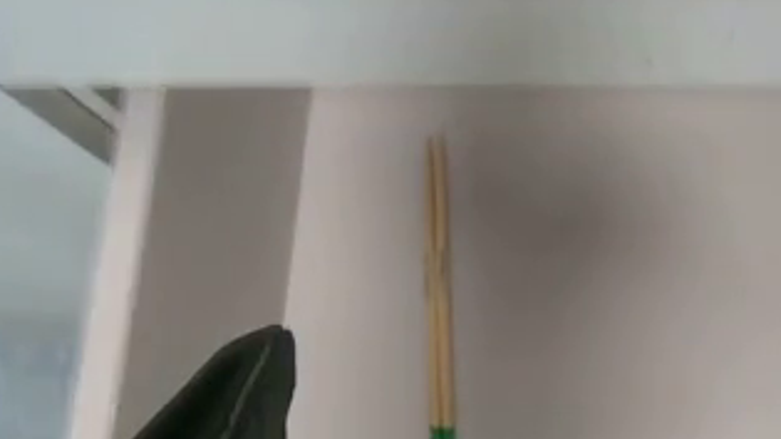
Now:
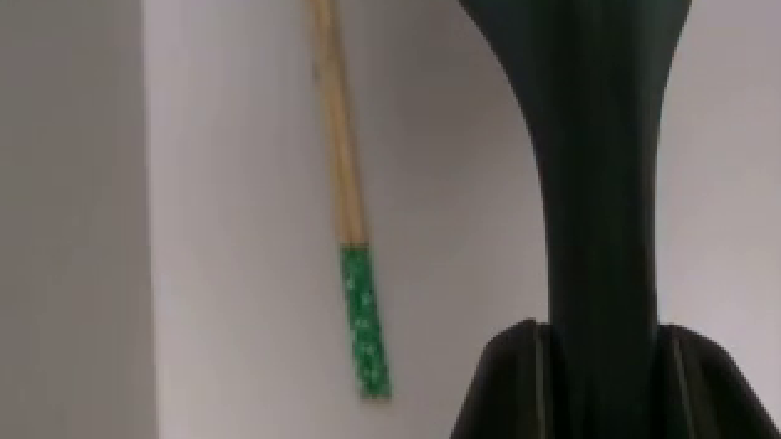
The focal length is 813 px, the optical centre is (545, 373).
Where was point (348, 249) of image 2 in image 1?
[437, 430]
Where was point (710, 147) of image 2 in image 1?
[758, 366]
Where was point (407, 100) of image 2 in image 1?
[500, 311]
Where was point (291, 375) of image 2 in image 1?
out of view
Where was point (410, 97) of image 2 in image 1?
[503, 309]
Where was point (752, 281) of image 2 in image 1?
out of view
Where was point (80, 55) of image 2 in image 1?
[246, 262]
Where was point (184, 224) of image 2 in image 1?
[301, 400]
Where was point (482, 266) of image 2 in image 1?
out of view
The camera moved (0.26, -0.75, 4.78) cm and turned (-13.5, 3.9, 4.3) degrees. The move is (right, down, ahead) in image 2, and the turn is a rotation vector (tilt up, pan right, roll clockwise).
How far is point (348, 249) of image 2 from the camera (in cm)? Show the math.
Same point in image 1: (437, 430)
Lens distortion: small
Corrected for the turn = (437, 430) rotated by (13.5, -3.9, -4.3) degrees = (376, 247)
Parallax in x = 376 - 348 = 28 px
Pixels from centre = 376 - 545 = -169 px
Depth = (focal length * move right - pixels from centre * move ahead) / parallax = (813 * 0.26 - (-169) * 4.78) / 28 = (211.38 - (-807.82)) / 28 = 1019.2 / 28 = 36.4 cm
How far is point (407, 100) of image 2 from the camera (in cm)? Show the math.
Same point in image 1: (500, 311)
Lens distortion: small
Corrected for the turn = (500, 311) rotated by (13.5, -3.9, -4.3) degrees = (428, 116)
Parallax in x = 428 - 407 = 21 px
Pixels from centre = 428 - 545 = -117 px
Depth = (focal length * move right - pixels from centre * move ahead) / parallax = (813 * 0.26 - (-117) * 4.78) / 21 = (211.38 - (-559.26)) / 21 = 770.64 / 21 = 36.7 cm
